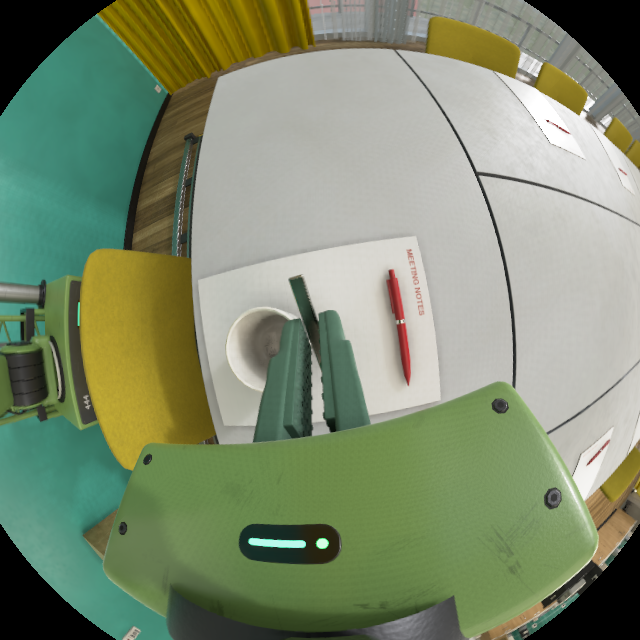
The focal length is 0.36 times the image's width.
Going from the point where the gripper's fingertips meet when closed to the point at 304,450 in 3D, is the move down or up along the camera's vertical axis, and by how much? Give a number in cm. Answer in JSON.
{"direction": "down", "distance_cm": 3.0}

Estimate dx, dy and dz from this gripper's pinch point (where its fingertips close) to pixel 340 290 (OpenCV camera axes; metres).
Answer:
(0.028, -0.033, 0.119)

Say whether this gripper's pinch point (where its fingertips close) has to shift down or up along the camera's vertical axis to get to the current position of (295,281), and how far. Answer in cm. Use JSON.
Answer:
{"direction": "up", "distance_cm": 1.7}

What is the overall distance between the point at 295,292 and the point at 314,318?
1.8 cm

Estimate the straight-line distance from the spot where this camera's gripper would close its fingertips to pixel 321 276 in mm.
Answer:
131

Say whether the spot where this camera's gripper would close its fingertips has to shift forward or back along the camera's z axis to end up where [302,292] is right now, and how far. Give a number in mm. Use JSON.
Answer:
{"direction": "back", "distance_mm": 30}

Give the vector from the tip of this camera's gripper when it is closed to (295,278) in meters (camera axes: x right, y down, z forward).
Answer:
(-0.008, -0.019, -0.034)

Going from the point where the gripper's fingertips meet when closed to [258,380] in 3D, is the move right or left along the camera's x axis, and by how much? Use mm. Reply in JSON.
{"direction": "left", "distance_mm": 58}

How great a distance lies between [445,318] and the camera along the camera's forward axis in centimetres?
25.5

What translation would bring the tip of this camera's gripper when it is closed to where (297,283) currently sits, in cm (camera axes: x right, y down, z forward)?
(-0.8, -1.6, -3.3)

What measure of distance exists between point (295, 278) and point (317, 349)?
0.045 metres

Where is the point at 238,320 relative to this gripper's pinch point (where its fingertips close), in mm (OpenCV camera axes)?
(-72, 2, 57)

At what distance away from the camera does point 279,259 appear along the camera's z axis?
273 mm

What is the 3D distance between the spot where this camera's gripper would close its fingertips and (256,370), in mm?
125

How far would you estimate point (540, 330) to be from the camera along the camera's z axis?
235mm

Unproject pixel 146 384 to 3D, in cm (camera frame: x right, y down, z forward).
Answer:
(-35.5, 13.2, 36.0)

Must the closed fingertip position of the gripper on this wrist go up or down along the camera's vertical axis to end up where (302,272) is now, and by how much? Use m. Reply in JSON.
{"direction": "up", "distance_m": 0.055}

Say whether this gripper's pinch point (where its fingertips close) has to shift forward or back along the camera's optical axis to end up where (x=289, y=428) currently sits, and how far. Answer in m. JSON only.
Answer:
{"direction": "back", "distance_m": 0.079}

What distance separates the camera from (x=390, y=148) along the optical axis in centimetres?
26.0
